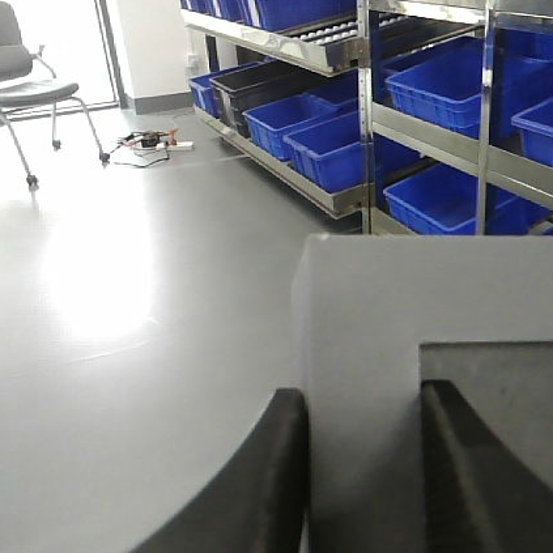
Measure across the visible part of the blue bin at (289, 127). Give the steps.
Real size ≈ 43.3 cm
Edges: (253, 139), (338, 111)
Apparent size = √((338 - 253)² + (139 - 111)²) = 89 px
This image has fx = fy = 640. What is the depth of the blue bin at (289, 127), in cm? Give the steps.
Distance from the camera = focal length · real size / apparent size = 640 · 43.3 / 89 = 311.4 cm
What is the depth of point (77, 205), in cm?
310.3
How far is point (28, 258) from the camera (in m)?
2.60
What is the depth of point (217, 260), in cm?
251.6
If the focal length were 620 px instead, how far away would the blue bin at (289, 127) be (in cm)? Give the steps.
Distance from the camera = focal length · real size / apparent size = 620 · 43.3 / 89 = 301.6 cm
